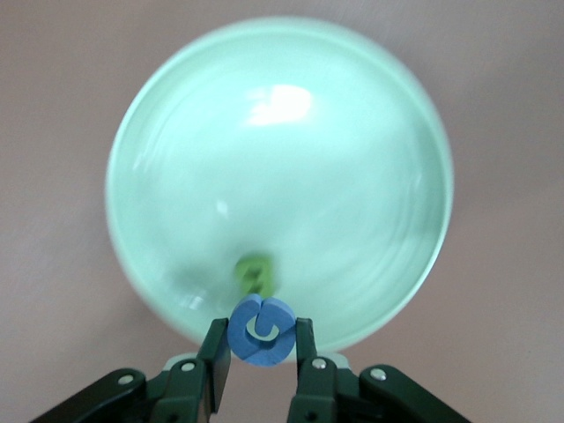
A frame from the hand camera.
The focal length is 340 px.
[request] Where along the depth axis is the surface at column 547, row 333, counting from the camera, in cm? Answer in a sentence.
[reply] In this image, the depth of the surface at column 547, row 333 is roughly 24.9 cm.
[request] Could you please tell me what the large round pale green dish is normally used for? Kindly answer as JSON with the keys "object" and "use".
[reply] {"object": "dish", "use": "holding or serving food"}
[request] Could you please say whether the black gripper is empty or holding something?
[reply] Holding something
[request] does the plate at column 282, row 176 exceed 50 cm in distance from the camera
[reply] No
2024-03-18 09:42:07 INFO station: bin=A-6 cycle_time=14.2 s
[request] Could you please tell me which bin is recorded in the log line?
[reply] A-6
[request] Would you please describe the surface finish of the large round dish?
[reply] Smooth and shiny
